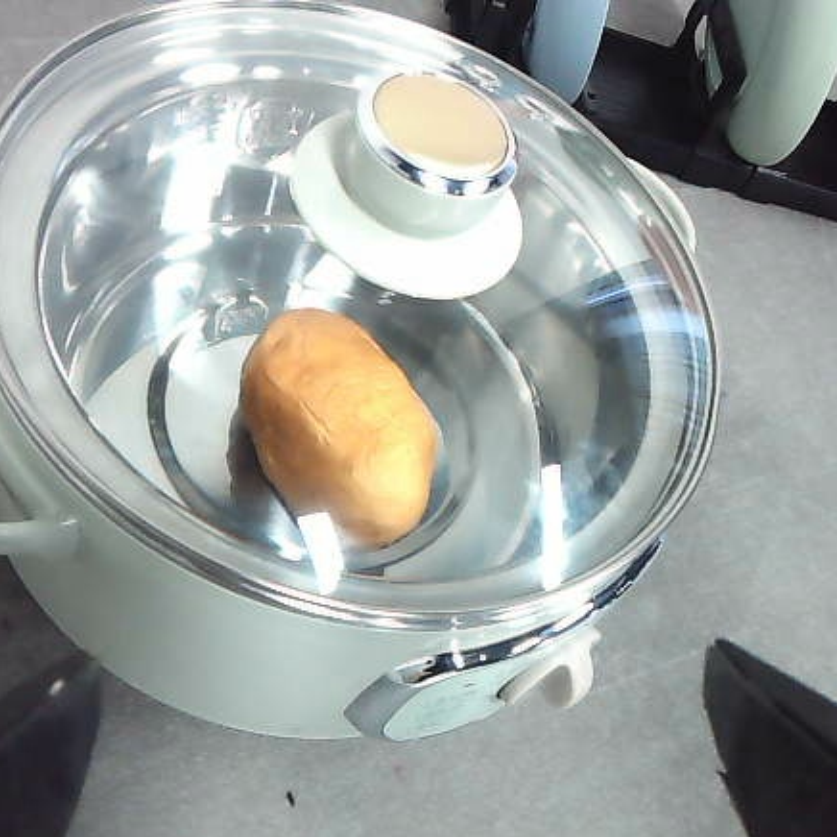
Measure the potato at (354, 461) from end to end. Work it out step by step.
Physical size ≈ 8.9 cm
Opposite edges: (282, 316), (394, 541)
Size in the image = √((394 - 282)² + (541 - 316)²) = 251 px
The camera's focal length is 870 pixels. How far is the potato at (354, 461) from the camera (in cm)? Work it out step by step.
Depth = focal length · physical size / size in the image = 870 · 8.9 / 251 = 30.8 cm
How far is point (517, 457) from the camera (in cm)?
38.2
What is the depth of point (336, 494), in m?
0.296
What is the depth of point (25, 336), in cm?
23.5
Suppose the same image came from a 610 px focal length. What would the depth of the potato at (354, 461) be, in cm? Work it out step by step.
Depth = focal length · physical size / size in the image = 610 · 8.9 / 251 = 21.6 cm
